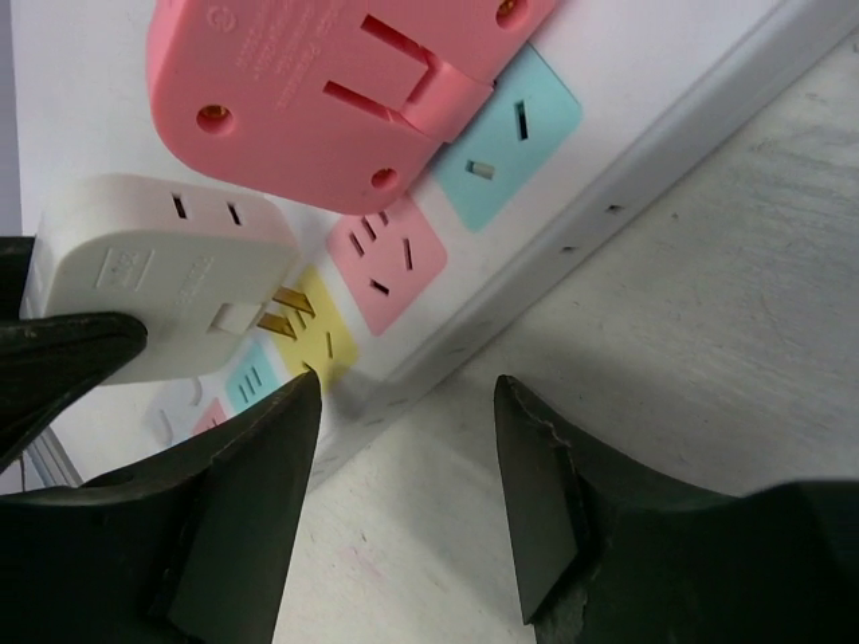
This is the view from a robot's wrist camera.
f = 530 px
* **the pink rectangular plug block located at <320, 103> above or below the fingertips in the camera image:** Above
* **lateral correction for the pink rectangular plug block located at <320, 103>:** Left
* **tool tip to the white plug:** 65 mm
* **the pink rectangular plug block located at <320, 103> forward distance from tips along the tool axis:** 9 mm
